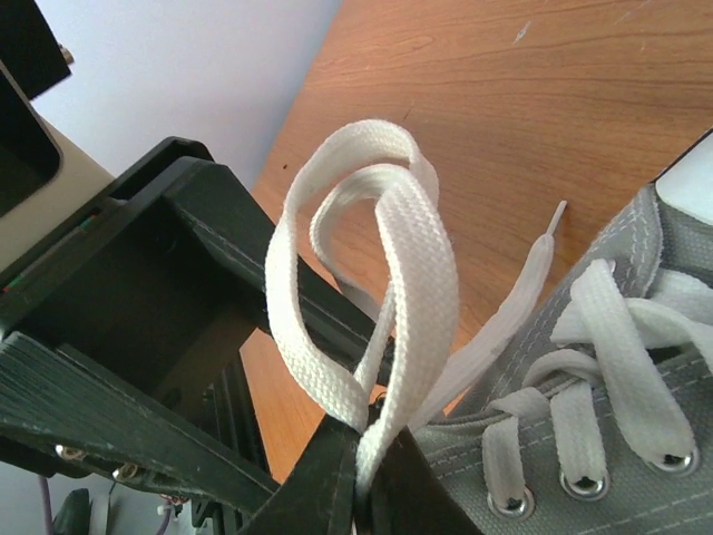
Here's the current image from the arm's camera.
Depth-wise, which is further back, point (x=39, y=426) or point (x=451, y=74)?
Point (x=451, y=74).
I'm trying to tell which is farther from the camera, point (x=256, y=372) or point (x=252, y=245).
Point (x=256, y=372).
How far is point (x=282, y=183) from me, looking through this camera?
Approximately 52.9 centimeters.
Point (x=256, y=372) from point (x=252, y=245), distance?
Approximately 29.7 centimeters.
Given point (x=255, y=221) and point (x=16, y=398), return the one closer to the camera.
Point (x=16, y=398).
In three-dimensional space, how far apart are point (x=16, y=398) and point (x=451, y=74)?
Approximately 28.6 centimeters.
